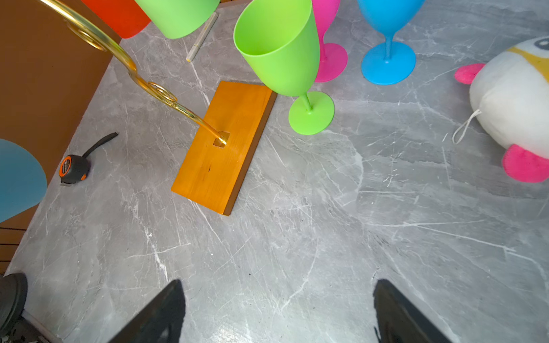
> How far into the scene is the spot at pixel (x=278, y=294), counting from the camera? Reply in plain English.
Around 300 mm.
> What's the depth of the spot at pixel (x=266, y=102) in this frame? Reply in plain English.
Looks like 375 mm.
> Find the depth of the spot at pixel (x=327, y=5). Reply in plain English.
It's roughly 258 mm from the lens.
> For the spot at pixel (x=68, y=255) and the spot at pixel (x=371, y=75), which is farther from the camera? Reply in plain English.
The spot at pixel (x=68, y=255), it's more distant.
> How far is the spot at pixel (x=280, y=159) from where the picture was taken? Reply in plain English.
I'd say 357 mm.
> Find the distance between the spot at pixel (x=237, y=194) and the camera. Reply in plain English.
I'd estimate 363 mm.
